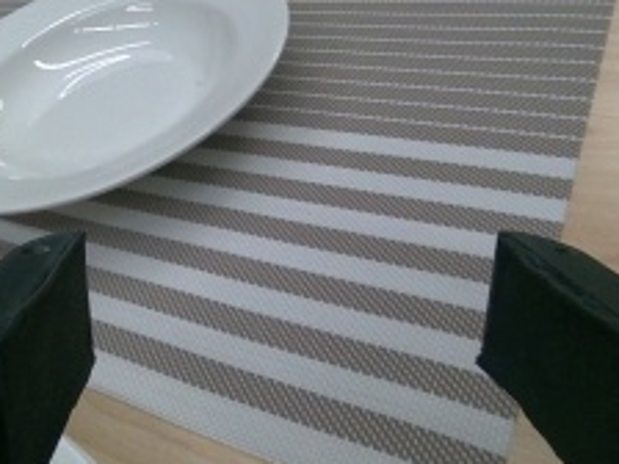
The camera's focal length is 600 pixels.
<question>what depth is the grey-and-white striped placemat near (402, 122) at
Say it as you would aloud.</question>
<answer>eleven inches</answer>
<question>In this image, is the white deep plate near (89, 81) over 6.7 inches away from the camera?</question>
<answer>yes</answer>
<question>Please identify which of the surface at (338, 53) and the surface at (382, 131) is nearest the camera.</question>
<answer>the surface at (382, 131)</answer>
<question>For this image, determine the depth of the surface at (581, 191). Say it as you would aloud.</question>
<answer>nine inches</answer>
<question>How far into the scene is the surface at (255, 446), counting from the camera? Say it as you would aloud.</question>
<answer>seven inches</answer>
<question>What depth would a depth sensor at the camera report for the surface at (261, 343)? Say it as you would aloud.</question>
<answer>eight inches</answer>
